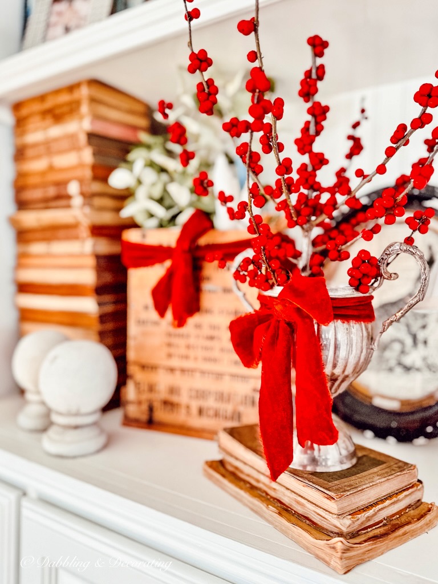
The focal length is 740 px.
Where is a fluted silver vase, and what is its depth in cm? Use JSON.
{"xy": [348, 358], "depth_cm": 69.5}
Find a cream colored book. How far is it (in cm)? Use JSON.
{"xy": [326, 485], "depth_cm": 66.9}
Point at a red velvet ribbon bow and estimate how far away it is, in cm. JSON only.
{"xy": [276, 353], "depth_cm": 66.9}
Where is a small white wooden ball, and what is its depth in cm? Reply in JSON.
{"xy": [77, 377], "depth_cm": 84.8}
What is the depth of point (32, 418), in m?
0.95
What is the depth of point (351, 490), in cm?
66.0
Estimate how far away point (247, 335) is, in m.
0.69
